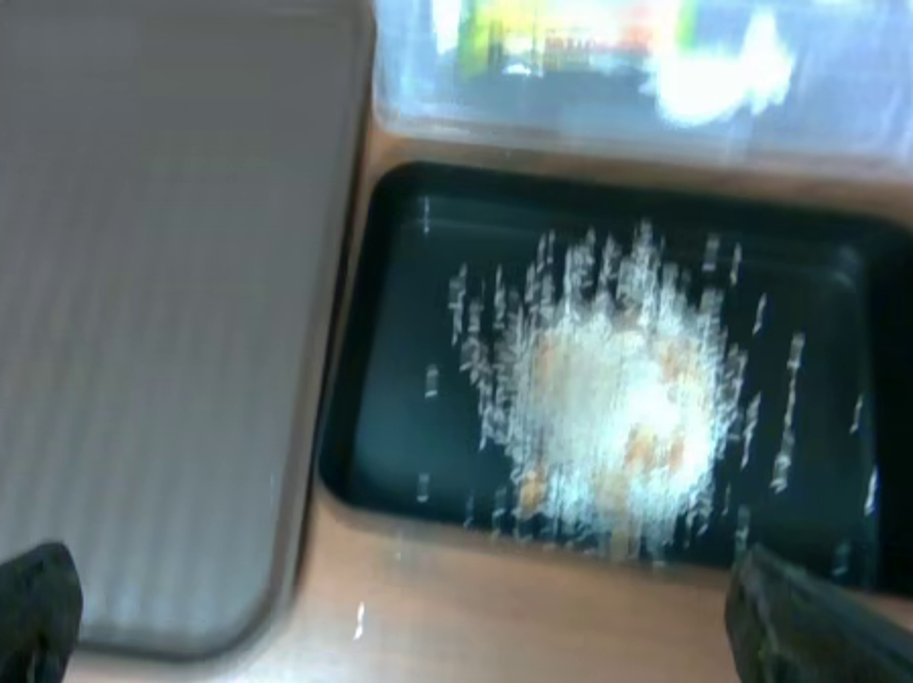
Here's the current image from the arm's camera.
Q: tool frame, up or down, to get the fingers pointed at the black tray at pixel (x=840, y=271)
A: In the gripper frame, pointing straight at the black tray at pixel (x=840, y=271) requires the gripper to move down.
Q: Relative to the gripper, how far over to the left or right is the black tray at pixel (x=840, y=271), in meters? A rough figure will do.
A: For the black tray at pixel (x=840, y=271): 0.23 m right.
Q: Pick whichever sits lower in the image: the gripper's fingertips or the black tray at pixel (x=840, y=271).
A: The gripper's fingertips are lower in the image.
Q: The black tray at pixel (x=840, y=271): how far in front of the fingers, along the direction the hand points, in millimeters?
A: Roughly 265 mm.
